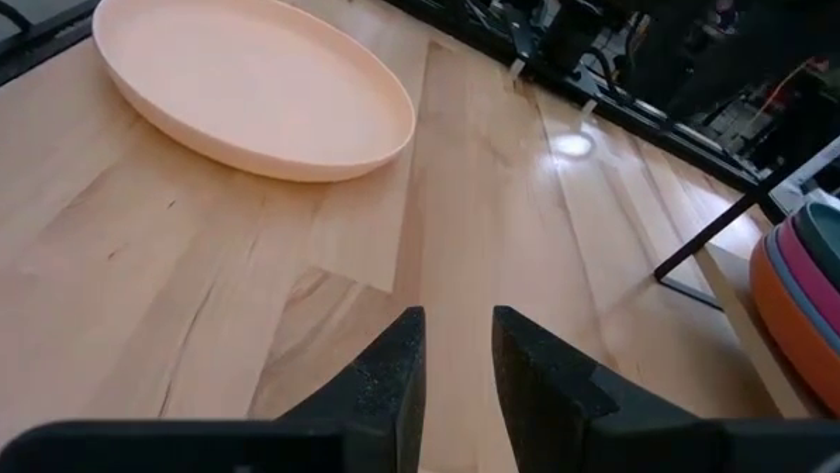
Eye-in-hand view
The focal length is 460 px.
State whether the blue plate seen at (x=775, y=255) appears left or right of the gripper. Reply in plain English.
Right, I think.
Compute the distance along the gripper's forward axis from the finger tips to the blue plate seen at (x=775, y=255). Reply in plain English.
Roughly 5.6 inches.
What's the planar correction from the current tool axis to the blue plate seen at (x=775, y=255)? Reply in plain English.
It's 7.5 inches right and 1.6 inches down.
